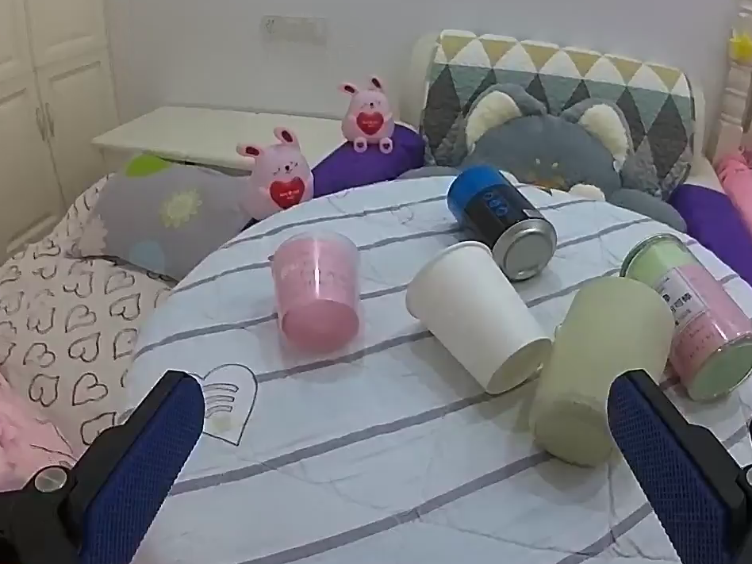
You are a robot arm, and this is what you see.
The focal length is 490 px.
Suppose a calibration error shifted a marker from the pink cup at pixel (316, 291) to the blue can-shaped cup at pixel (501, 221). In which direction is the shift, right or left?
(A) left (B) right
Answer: (B)
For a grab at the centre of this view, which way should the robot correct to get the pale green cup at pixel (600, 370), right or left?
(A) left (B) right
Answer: (B)
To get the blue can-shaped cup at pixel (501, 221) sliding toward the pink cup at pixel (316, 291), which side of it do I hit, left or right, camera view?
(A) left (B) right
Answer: (B)
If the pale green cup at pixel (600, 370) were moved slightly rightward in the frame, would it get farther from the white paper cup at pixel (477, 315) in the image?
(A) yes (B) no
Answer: (A)
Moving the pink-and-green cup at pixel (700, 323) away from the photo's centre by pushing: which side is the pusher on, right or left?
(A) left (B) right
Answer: (A)
